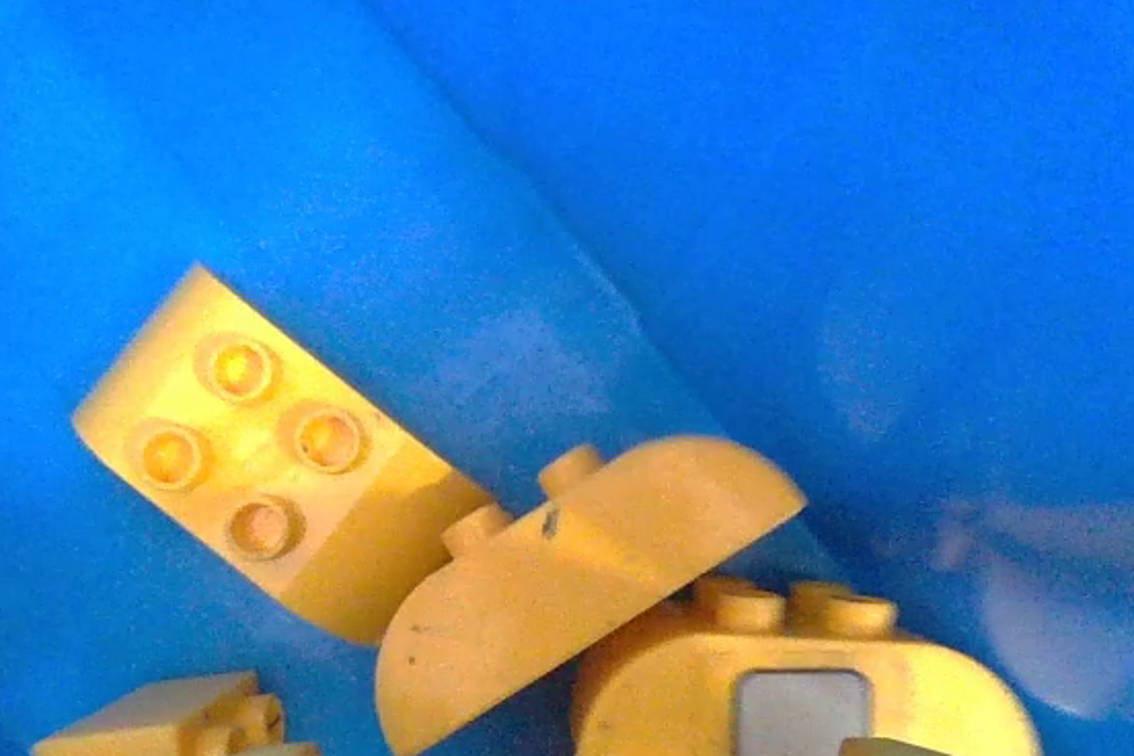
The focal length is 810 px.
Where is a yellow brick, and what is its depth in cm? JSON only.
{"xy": [214, 416], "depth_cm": 11.7}
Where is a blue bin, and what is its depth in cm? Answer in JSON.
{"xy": [674, 165], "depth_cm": 9.0}
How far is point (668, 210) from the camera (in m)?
0.098
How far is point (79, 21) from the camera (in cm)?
13.3
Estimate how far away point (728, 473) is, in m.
0.110
